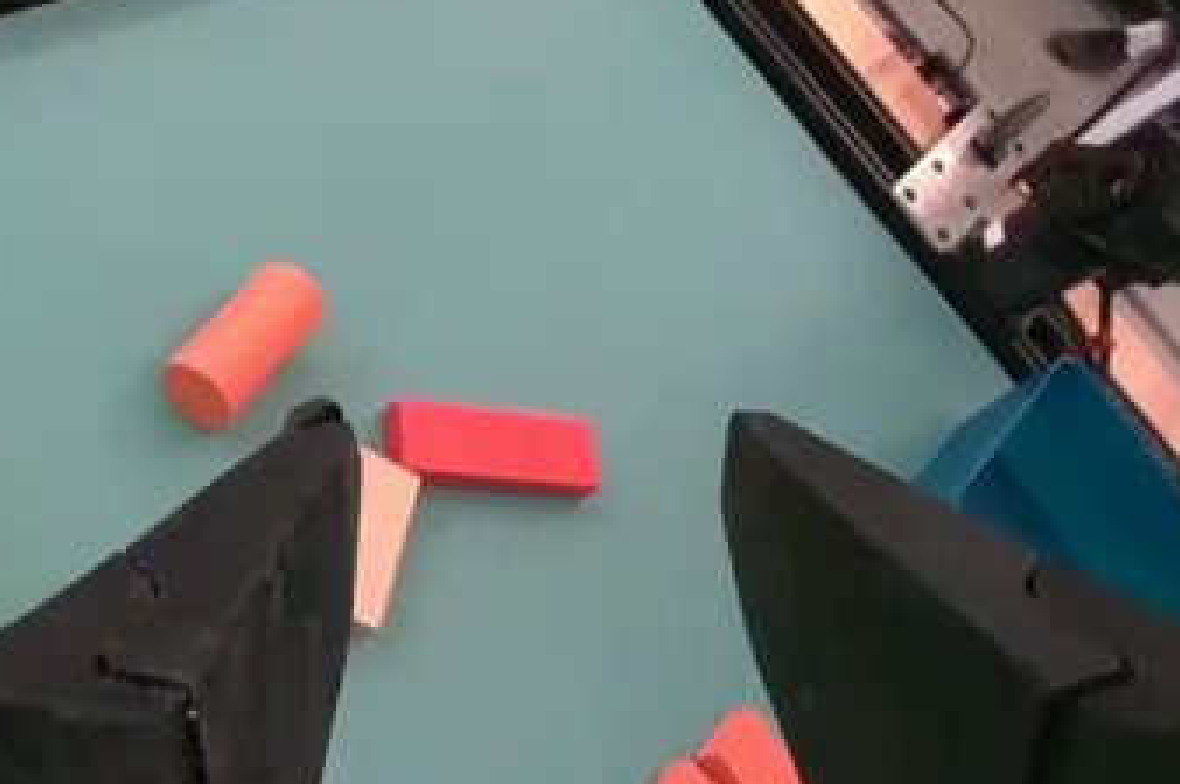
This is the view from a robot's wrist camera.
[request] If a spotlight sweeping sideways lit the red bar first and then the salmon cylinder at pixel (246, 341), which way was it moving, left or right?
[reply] Left
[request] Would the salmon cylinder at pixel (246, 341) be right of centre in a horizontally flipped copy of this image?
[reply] Yes
